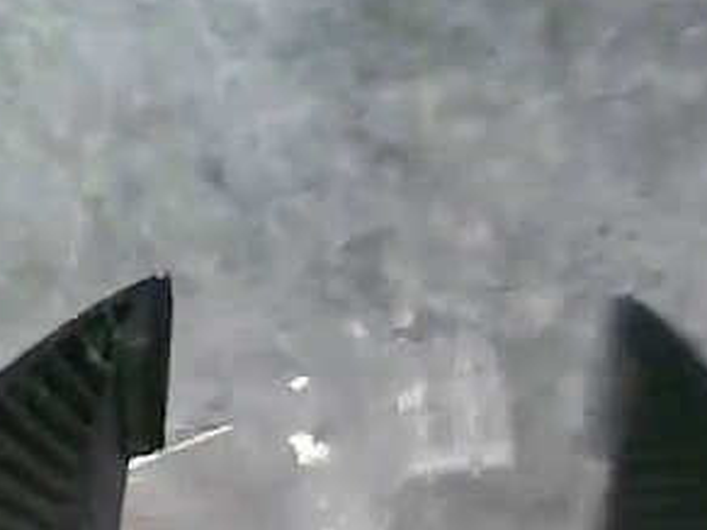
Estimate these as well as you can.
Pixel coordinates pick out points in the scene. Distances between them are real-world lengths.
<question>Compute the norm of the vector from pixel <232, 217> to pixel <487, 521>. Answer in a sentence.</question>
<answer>The Euclidean distance from pixel <232, 217> to pixel <487, 521> measures 7.0 cm.</answer>
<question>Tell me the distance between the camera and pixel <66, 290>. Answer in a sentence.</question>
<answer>The depth of pixel <66, 290> is 16.8 cm.</answer>
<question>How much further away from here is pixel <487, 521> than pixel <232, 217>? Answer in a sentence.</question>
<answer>The distance from the camera to pixel <487, 521> exceeds that to pixel <232, 217> by 3.0 cm.</answer>
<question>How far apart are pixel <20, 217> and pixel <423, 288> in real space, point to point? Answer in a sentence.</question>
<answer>distance from pixel <20, 217> to pixel <423, 288> is roughly 6.1 cm</answer>
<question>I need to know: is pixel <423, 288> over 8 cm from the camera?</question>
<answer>Yes.</answer>
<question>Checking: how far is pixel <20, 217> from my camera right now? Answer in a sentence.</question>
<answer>The z-distance from the camera to pixel <20, 217> is 16.1 cm.</answer>
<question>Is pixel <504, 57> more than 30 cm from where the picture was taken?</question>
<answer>No.</answer>
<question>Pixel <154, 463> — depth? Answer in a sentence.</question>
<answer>The distance from the camera to pixel <154, 463> is 18.4 cm.</answer>
